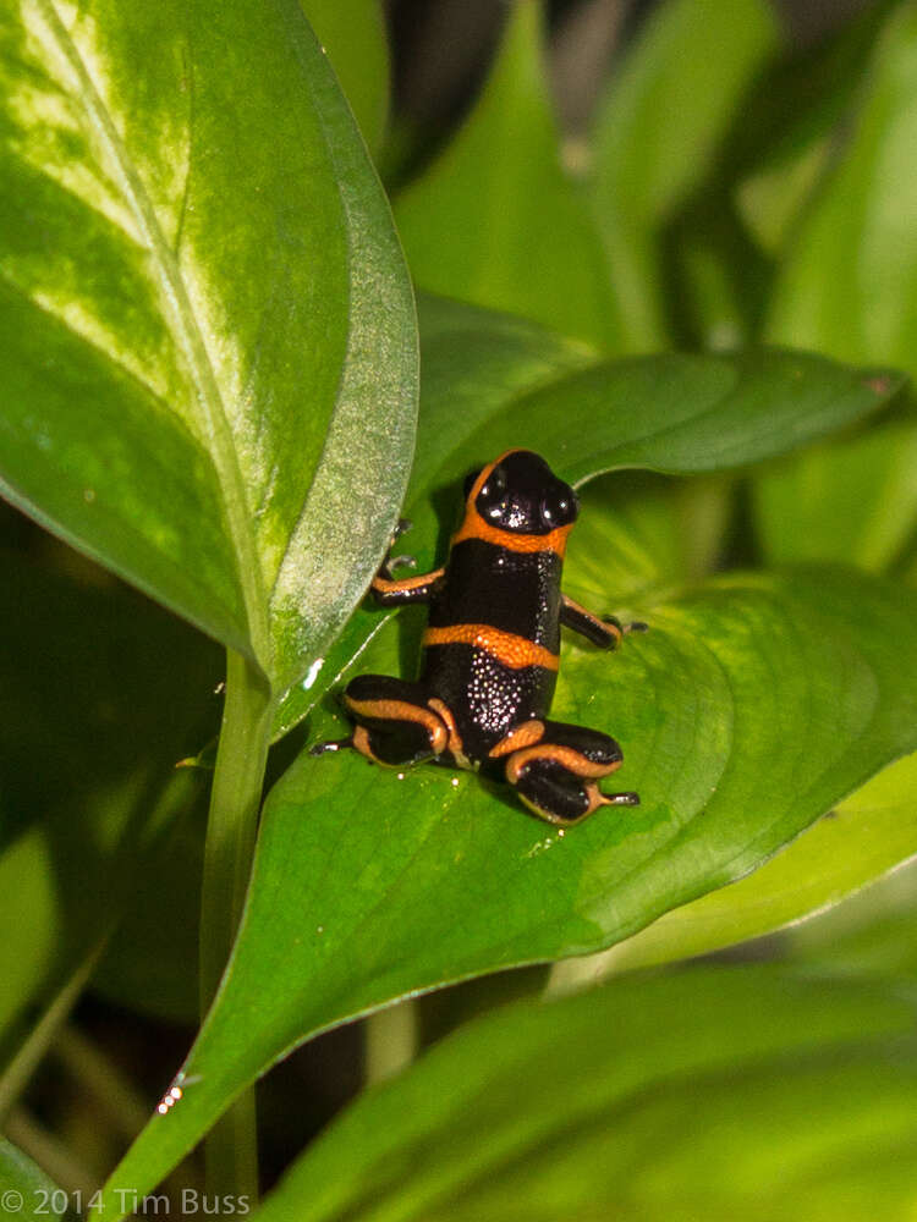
Along the camera's viewing axis, the leaf stem at column 229, row 893 is 3.6 inches out.
The depth of the poison frog is 4.2 inches.
